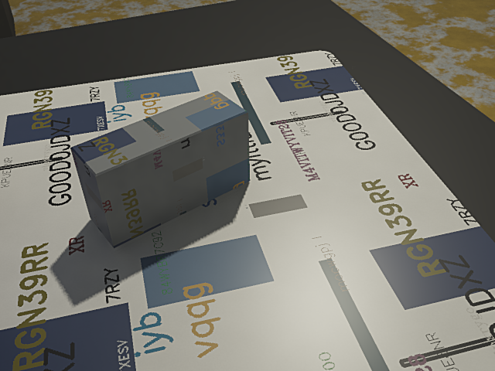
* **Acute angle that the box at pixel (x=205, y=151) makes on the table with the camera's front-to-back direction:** 54 deg
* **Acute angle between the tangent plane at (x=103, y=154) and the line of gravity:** 90 deg
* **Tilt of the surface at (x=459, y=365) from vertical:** 90 deg
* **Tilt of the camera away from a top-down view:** 50 deg
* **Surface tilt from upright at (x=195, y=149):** 0 deg
